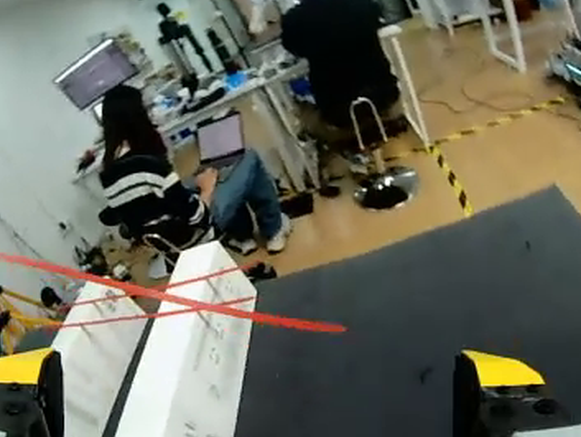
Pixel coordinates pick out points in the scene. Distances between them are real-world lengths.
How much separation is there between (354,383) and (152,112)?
2.096 metres

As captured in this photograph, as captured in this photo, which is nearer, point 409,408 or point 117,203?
point 409,408

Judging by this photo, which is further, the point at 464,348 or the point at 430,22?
the point at 430,22

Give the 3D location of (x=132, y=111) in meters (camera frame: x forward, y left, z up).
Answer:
(1.148, 0.581, 0.397)

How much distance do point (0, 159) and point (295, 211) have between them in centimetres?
241.0

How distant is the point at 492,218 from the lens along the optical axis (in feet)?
1.324

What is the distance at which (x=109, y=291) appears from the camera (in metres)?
0.482

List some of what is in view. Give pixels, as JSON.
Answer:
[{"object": "strands", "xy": [167, 287]}]

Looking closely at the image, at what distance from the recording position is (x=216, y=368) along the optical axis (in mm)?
345

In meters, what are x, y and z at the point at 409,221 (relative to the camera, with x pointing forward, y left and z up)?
(1.569, -0.558, -0.018)

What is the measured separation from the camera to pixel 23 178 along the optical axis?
2269 mm

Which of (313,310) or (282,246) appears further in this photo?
(282,246)

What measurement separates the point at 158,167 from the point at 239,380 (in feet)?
2.931

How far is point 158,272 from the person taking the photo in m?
2.177

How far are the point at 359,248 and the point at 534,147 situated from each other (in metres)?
1.128

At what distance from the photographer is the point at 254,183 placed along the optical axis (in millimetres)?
1582

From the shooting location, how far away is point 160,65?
4.891 meters

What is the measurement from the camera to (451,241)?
411 millimetres
